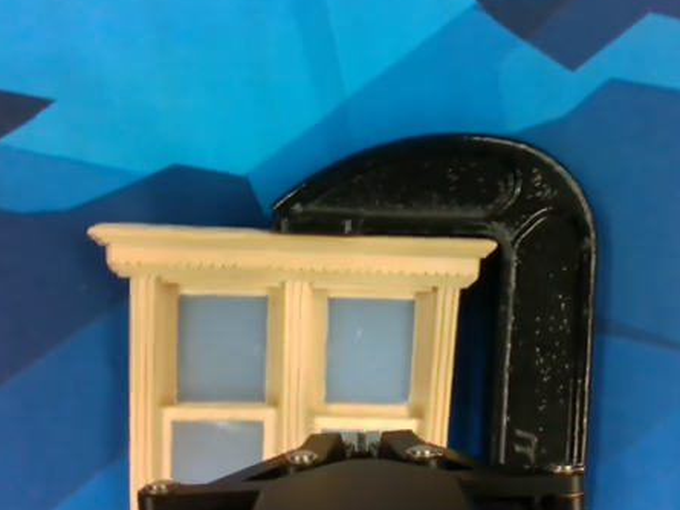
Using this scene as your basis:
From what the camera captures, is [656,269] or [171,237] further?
[656,269]

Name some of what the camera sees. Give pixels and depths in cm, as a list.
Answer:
- black metal clamp (549, 313): 29.3 cm

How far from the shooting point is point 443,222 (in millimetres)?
281

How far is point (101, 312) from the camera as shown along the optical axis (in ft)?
0.992

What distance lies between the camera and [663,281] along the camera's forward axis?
0.985ft

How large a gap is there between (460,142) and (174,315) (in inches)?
5.55

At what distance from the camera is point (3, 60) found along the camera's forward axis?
0.290 m

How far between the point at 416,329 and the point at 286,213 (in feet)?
0.253

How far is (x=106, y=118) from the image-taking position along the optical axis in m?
0.293

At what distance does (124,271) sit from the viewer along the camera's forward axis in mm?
284

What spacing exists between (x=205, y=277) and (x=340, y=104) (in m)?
0.092

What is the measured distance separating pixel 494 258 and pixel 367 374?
0.075m

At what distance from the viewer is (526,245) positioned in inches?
11.28

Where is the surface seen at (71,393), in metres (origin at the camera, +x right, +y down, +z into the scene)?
(-0.117, 0.060, 0.306)

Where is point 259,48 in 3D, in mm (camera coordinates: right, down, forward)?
(-33, -86, 289)

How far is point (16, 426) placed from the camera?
308 millimetres

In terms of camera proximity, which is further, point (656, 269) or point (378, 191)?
point (656, 269)
